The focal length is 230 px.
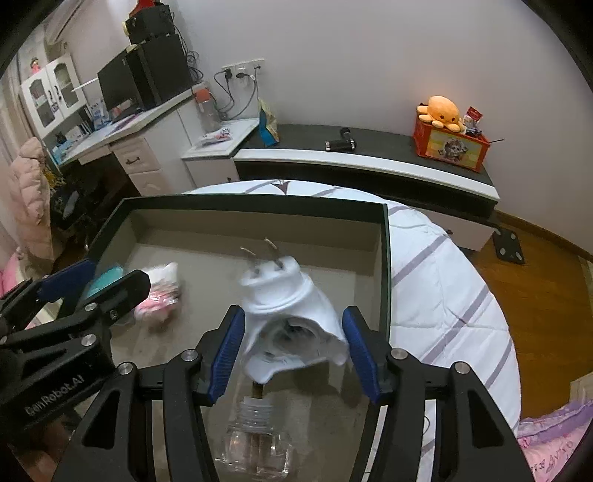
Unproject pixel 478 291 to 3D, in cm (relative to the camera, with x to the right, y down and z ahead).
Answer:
(16.8, 3.4, 15.5)

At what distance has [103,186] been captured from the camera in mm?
1305

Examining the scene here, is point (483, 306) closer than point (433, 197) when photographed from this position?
Yes

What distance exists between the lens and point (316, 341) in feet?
0.364

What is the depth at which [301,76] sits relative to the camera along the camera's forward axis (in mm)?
850

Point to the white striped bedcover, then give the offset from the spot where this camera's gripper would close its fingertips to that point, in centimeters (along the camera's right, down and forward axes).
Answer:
(445, 289), offset (12.9, -0.6, 3.3)

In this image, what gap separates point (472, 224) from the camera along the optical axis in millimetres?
768

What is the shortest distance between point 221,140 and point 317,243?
1022mm

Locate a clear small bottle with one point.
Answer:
(256, 441)

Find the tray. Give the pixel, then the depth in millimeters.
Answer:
(386, 260), 130 millimeters

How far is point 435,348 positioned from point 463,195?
2.836ft

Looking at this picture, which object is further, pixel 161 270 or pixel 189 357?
pixel 161 270

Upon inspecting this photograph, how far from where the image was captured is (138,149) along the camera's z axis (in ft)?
2.585

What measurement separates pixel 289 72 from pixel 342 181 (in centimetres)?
62.2

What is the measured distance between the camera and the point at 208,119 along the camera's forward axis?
102.8 cm

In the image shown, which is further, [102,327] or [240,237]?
[240,237]

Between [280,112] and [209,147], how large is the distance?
0.412 meters

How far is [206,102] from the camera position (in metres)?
0.955

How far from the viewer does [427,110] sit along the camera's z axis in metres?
0.675

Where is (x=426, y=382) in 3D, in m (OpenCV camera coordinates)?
(0.048, 0.045, 0.062)
